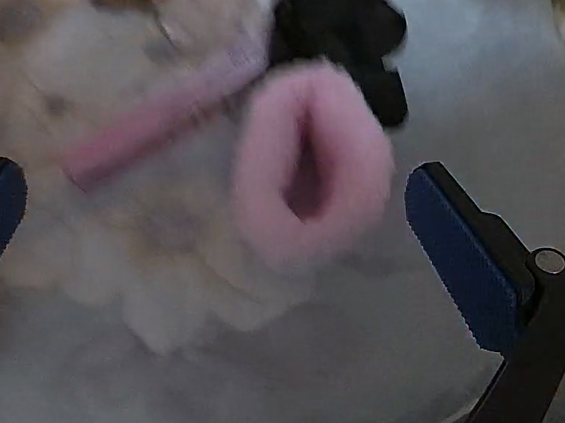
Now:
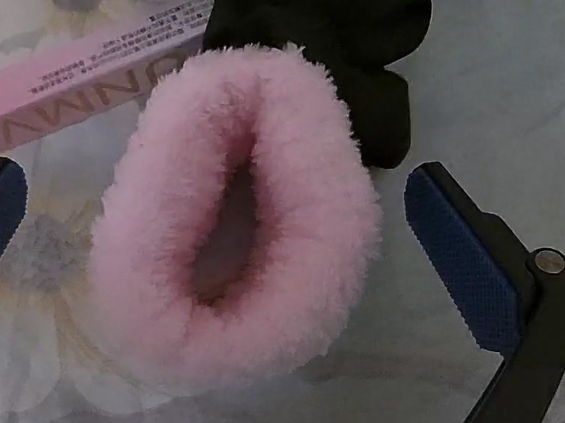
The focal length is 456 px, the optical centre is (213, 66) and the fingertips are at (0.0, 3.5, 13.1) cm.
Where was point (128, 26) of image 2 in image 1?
[215, 64]
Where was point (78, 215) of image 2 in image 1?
[199, 196]
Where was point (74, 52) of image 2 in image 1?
[180, 89]
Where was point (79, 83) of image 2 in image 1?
[188, 109]
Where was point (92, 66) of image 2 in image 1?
[194, 96]
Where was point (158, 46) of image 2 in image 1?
[237, 74]
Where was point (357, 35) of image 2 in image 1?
[361, 46]
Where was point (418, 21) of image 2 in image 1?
[400, 29]
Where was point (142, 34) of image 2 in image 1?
[226, 67]
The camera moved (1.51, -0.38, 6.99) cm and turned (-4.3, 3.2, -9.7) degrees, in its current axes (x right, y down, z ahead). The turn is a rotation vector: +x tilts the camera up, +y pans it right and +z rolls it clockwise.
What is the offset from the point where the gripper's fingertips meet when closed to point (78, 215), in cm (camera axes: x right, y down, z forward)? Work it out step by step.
In image 1: (199, 196)
Lens distortion: too large to triangulate
Depth by eye ≈ 12.0 cm
Right of the camera ≈ -3.8 cm
Down from the camera ≈ 4.2 cm
From the fingertips = (right, down, depth) − fingertips = (-3.8, 4.2, 12.0) − (0.0, 3.5, 13.1) = (-3.8, 0.7, -1.1) cm
Is that point where the fingertips would close? maybe
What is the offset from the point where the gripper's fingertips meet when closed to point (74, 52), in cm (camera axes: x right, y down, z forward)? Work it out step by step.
In image 1: (180, 89)
Lens distortion: small
Without the rotation = (180, 89) rotated by (4.3, -3.2, 9.7) degrees = (154, 47)
Parallax in x = 154 − 74 = 80 px
Pixels from centre = 154 − 213 = -59 px
Depth = (focal length × move right − pixels from centre × move ahead) / parallax = (456 × 1.51 − (-59) × 6.99) / 80 = (688.56 − (-412.41)) / 80 = 1100.97 / 80 = 13.8 cm
Right of the camera = (x − centre x) × depth / focal length = (74 − 213) × 13.8 / 456 = -4.2 cm
Down from the camera = (y − centre y) × depth / focal length = (52 − 66) × 13.8 / 456 = -0.4 cm
From the fingertips = (right, down, depth) − fingertips = (-4.2, -0.4, 13.8) − (0.0, 3.5, 13.1) = (-4.2, -3.9, 0.7) cm
Is that point where the fingertips would close? no
